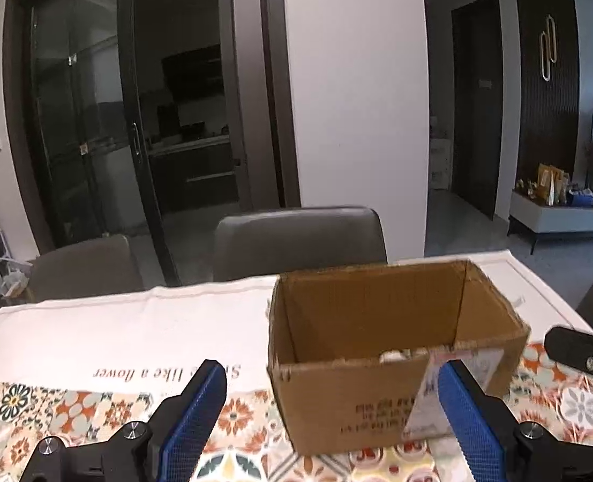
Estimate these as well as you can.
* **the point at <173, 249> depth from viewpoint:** 2.6 m
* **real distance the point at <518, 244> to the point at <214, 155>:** 2.9 m
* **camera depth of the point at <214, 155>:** 3.2 m
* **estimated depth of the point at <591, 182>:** 1.8 m
